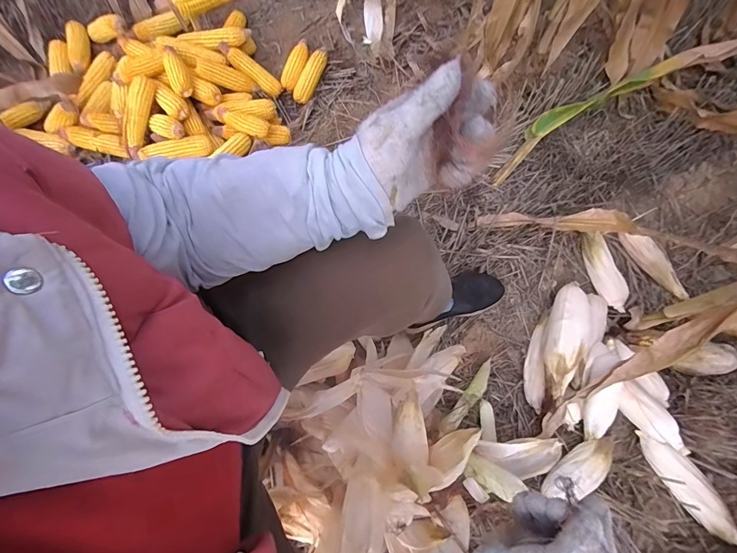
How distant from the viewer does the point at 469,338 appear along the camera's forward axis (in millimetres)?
858

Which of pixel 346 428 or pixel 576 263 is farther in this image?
pixel 576 263

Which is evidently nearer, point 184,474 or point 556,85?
point 184,474

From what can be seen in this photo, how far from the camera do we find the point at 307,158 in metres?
0.328

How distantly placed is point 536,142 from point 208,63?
89.3 centimetres

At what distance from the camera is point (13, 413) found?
5.22 inches

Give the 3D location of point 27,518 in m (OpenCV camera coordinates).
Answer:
(-0.153, 0.109, 0.165)

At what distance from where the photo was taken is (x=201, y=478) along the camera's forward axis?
291 millimetres

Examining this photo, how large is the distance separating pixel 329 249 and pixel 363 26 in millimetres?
1051

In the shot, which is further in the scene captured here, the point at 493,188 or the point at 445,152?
the point at 493,188

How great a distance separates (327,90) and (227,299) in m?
0.917

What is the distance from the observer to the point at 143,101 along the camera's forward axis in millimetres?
930

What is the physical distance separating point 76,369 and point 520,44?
1.004m

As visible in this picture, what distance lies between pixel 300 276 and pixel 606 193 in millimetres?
895

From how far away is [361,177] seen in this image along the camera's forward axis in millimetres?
310

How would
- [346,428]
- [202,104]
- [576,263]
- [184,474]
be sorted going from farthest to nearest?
1. [202,104]
2. [576,263]
3. [346,428]
4. [184,474]

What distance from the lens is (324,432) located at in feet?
2.231

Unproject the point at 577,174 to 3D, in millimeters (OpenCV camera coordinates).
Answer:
(514, -253, 939)

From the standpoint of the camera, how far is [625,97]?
1057mm

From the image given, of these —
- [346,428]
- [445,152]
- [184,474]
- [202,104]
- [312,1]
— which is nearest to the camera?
[184,474]

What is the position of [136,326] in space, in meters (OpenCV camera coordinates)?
(-0.129, 0.028, 0.206)

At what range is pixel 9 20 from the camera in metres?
1.071

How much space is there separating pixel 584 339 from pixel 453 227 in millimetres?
390
